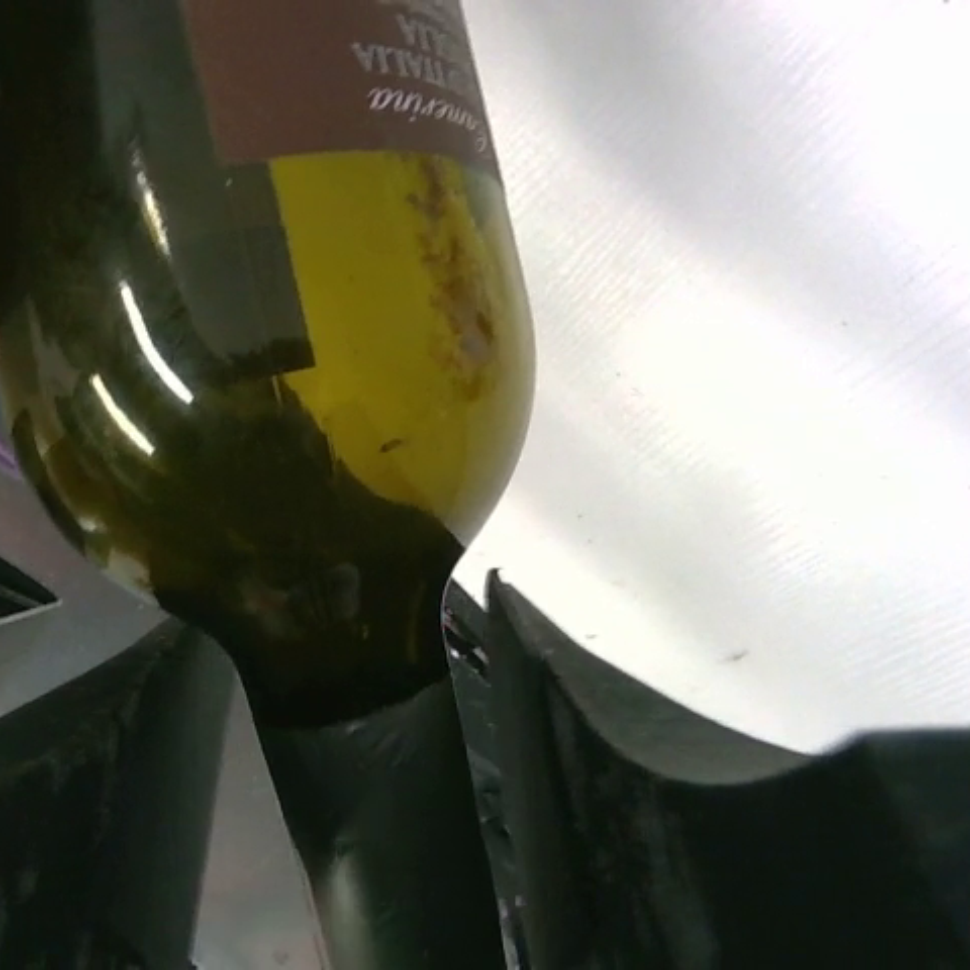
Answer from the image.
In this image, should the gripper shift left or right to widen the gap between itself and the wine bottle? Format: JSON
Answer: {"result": "right"}
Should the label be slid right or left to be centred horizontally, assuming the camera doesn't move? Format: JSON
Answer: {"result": "right"}
